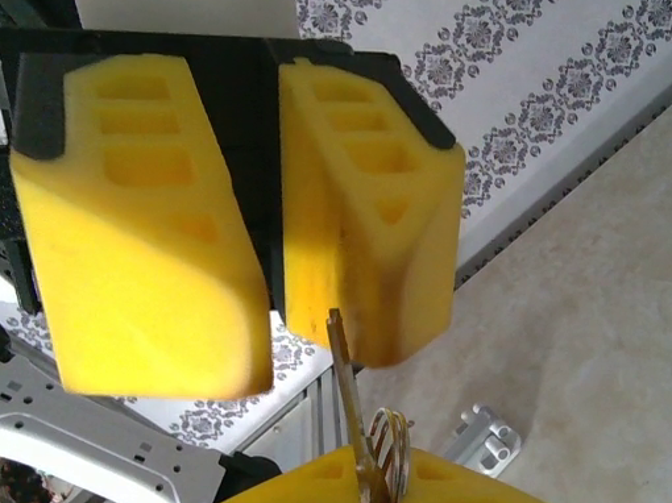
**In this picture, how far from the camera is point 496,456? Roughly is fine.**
16 inches

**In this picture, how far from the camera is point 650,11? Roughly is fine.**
24 inches

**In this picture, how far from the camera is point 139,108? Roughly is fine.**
3 inches

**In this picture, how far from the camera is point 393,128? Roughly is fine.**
4 inches

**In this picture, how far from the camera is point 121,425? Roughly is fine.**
16 inches

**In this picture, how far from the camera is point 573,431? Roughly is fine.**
15 inches

